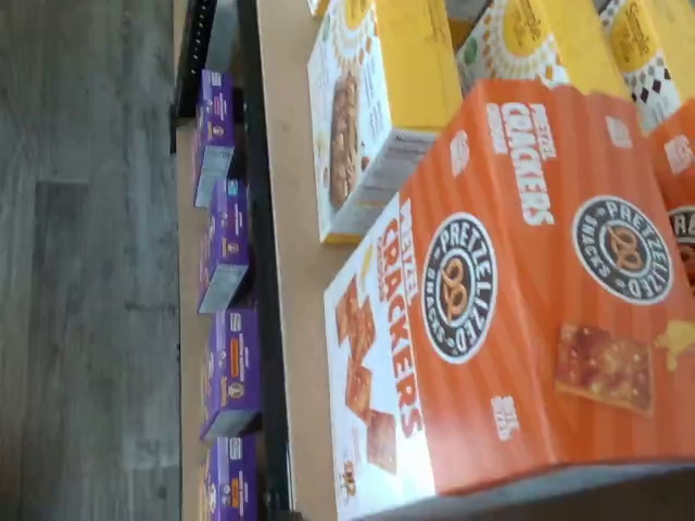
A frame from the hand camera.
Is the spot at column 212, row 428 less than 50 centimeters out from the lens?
No.
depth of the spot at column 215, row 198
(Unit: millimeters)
959 millimeters from the camera.
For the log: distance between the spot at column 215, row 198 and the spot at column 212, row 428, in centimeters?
About 32.8 centimeters.
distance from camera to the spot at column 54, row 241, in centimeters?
Roughly 111.6 centimeters.
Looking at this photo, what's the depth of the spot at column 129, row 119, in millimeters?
Looks like 1267 millimeters.
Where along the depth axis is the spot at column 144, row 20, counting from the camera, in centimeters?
The spot at column 144, row 20 sits about 138.5 centimeters away.
